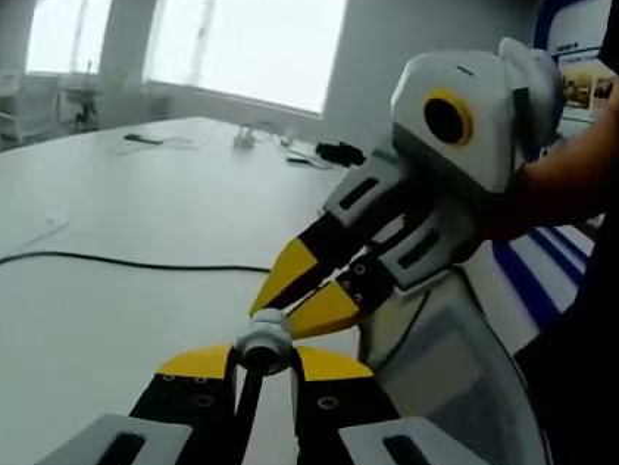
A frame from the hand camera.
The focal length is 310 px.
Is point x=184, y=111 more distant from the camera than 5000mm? no
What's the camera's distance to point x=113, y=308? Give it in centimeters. 35.8
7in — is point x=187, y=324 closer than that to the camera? no
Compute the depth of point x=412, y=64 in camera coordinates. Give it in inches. 5.1
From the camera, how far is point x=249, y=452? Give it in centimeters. 25.1
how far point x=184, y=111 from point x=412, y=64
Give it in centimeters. 282.2
